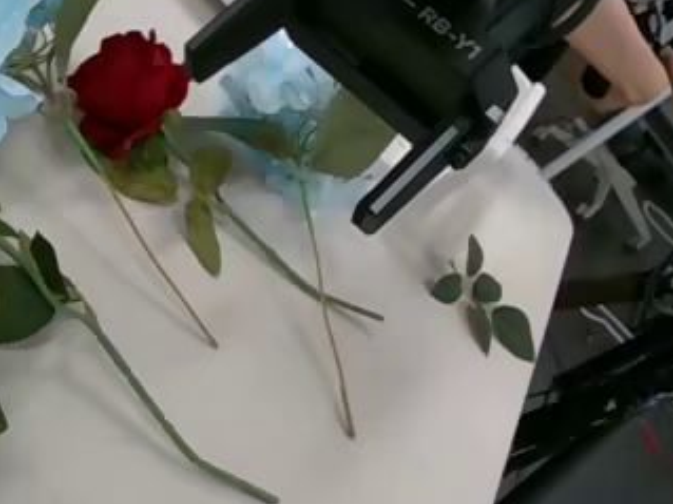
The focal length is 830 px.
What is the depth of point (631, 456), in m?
2.686
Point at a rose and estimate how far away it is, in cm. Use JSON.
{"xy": [127, 89], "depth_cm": 54.6}
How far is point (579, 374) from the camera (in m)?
1.239
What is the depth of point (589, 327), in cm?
300.2
